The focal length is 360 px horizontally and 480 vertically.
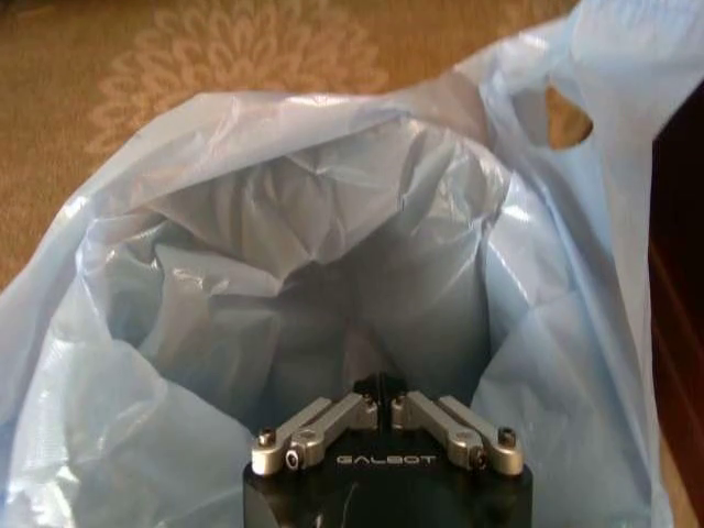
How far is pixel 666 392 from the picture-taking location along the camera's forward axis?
36.9 centimetres

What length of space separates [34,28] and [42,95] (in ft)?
0.423

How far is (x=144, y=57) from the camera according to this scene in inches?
22.68

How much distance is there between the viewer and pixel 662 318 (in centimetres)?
36.8

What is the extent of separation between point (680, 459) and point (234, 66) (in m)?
0.682

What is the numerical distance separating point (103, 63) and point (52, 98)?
8.4 cm

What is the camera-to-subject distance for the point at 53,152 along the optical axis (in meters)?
0.508

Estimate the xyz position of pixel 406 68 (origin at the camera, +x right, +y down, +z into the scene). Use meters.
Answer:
(0.081, -0.243, 0.571)

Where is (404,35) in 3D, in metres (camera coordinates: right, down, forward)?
(0.081, -0.295, 0.597)

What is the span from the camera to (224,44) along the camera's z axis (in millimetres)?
587

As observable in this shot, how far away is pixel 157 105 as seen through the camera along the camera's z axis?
21.32 inches

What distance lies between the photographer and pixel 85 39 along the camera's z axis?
59.1cm

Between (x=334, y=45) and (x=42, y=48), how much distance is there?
0.479 m

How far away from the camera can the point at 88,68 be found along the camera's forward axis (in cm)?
56.7

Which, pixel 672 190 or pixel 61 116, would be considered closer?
pixel 672 190

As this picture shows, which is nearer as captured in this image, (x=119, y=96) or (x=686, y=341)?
(x=686, y=341)

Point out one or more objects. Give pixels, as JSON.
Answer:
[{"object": "garbage bag", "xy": [330, 253]}]

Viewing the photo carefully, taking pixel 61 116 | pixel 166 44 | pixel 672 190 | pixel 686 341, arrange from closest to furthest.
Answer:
pixel 686 341
pixel 672 190
pixel 61 116
pixel 166 44
